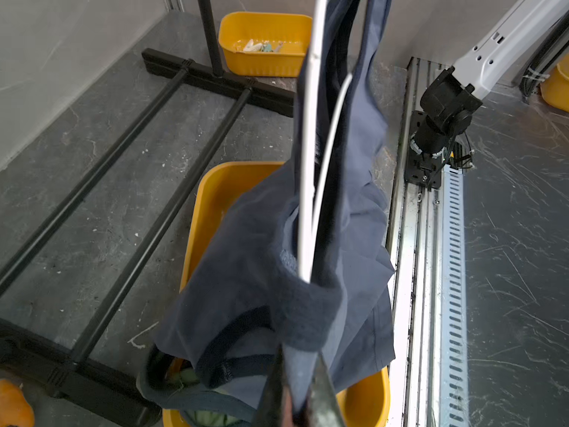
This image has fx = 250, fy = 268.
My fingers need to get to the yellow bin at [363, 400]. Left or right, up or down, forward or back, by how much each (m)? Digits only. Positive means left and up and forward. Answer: [-0.078, -0.239, +0.116]
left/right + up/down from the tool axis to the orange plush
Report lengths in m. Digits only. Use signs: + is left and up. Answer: [+0.337, -0.230]
